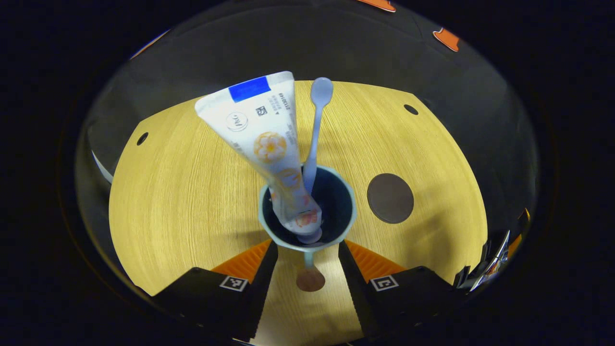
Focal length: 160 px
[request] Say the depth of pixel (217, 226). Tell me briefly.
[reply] From where the picture was taken, pixel (217, 226) is about 21.1 cm away.
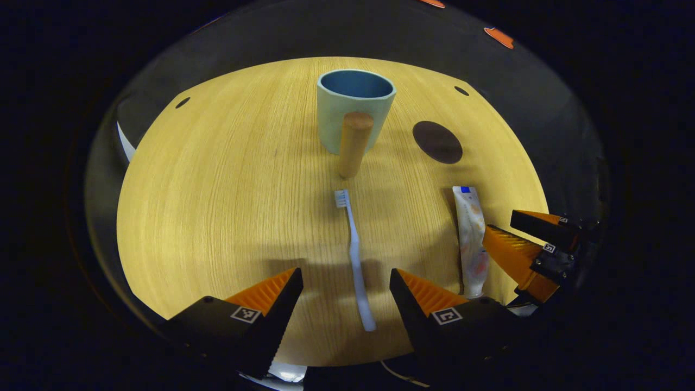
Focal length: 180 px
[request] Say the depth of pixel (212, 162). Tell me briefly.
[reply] From where the picture was taken, pixel (212, 162) is about 19.8 cm away.
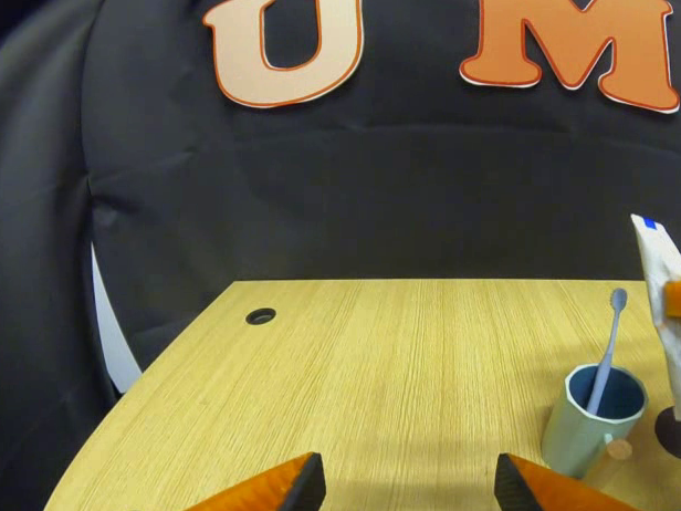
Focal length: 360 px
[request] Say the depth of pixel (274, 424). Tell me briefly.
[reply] From where the picture was taken, pixel (274, 424) is about 39.5 cm away.
